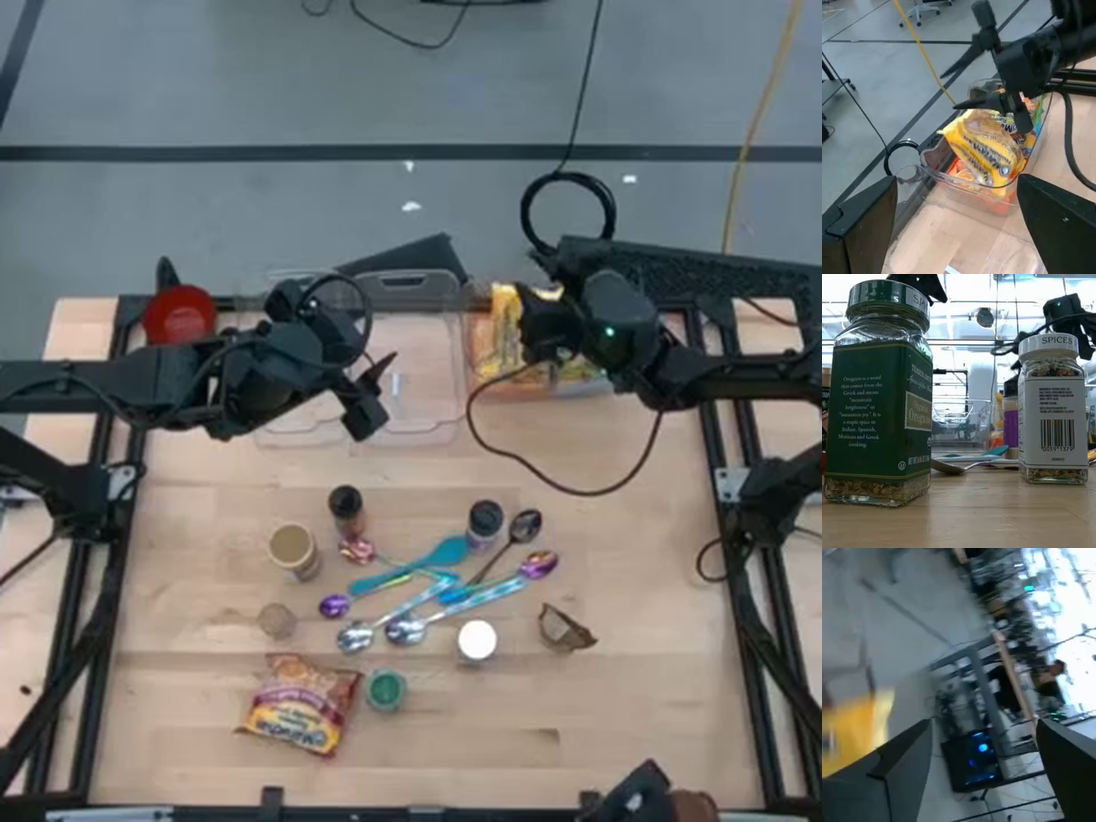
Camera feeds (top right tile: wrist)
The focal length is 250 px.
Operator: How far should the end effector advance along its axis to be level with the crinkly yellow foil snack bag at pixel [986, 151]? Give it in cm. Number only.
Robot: 27.1
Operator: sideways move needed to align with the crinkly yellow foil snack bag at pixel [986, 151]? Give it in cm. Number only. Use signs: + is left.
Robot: -7.6
